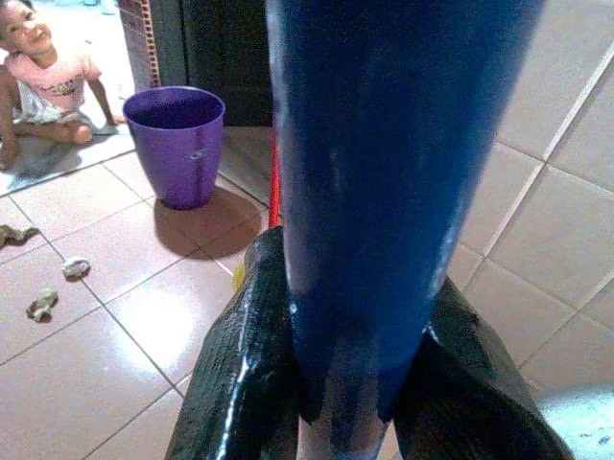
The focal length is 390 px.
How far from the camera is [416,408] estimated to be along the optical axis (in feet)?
0.208

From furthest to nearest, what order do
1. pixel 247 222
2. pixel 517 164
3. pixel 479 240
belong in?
pixel 247 222, pixel 479 240, pixel 517 164

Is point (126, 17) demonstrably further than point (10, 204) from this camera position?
Yes

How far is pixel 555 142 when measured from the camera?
0.666m

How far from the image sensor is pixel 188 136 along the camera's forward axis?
1005 mm

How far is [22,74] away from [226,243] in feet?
2.786

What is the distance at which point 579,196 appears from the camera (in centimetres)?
68.4

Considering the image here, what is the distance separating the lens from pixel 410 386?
6.5 centimetres

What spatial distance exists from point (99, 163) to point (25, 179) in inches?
8.21

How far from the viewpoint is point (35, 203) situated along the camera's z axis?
108.5cm

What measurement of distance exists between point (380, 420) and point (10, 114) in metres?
1.544

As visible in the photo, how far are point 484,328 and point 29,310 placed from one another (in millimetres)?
1042

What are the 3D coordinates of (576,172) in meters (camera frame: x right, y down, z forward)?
(0.463, -0.101, 0.670)

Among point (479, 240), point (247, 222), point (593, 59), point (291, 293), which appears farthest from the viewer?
point (247, 222)

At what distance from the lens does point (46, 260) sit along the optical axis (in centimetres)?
95.7

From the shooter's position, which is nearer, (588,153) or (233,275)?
(588,153)

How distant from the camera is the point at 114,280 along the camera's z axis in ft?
3.118

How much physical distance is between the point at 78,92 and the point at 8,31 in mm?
262

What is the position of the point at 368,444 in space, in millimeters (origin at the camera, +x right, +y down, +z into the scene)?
(12, 43, 77)

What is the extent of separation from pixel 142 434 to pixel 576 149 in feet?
3.083

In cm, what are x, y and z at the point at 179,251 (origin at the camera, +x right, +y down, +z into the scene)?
(-35.7, 6.0, 105.9)

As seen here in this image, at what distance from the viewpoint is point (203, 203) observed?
3.962 ft

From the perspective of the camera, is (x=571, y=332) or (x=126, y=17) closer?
(x=571, y=332)
